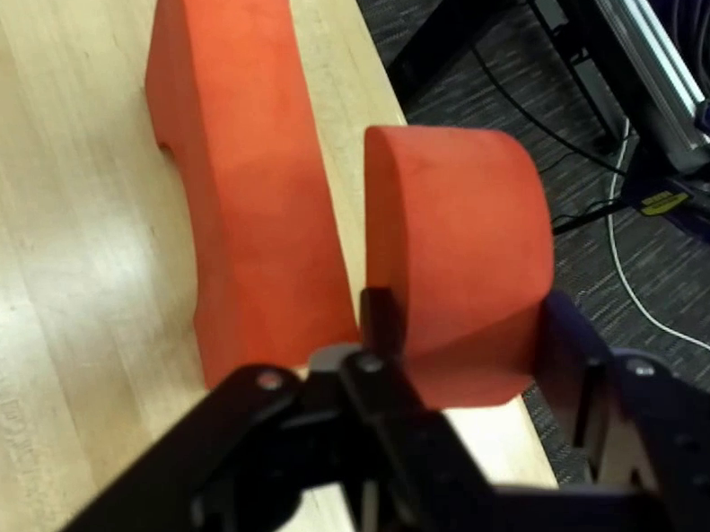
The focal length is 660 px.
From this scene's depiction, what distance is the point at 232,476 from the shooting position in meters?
0.096

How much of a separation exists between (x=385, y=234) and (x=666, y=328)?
1.806 metres

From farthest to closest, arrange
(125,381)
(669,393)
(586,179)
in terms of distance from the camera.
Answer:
(586,179) → (125,381) → (669,393)

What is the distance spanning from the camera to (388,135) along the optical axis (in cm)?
17.2

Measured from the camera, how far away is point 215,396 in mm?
112

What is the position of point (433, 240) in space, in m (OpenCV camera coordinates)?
(0.018, -0.006, 0.152)

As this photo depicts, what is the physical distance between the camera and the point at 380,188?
18.0 centimetres

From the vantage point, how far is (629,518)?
0.298ft

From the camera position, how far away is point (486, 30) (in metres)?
0.910

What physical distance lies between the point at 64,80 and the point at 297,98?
15.3 centimetres

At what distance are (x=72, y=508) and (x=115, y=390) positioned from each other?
0.050 metres

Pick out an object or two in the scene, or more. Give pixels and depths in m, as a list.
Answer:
- arch (254, 179): 0.207 m
- red half-round block (469, 224): 0.154 m

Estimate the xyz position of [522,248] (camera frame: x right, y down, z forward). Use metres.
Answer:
(0.039, -0.004, 0.155)

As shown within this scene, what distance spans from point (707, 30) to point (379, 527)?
2.017 feet

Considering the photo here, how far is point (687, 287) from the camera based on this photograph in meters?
1.832

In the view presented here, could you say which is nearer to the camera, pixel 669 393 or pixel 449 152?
pixel 669 393

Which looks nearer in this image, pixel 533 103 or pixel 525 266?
pixel 525 266

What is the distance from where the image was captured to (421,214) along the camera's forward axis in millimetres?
154
